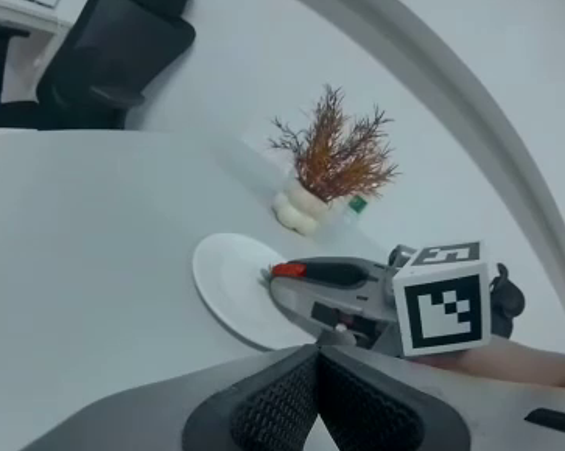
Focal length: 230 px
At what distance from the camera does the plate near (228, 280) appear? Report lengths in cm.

roughly 22 cm

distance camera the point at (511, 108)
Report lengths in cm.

roughly 57 cm

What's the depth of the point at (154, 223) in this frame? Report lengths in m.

roughly 0.23 m

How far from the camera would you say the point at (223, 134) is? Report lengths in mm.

roughly 893 mm

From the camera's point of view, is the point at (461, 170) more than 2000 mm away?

no

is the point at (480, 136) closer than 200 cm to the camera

yes

